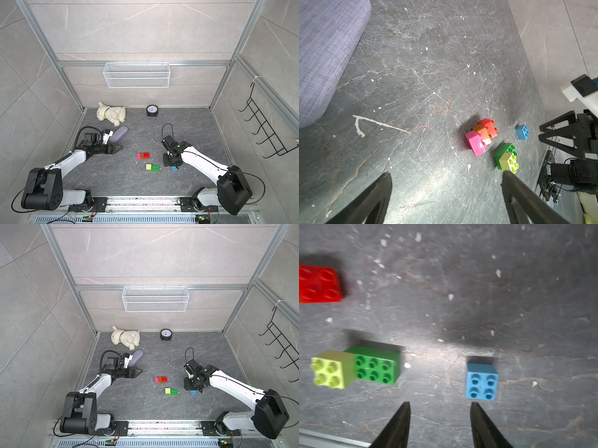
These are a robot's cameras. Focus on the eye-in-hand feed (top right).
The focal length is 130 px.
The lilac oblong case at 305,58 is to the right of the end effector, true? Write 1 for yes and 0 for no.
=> 0
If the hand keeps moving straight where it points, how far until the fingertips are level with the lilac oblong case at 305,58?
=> 4 cm
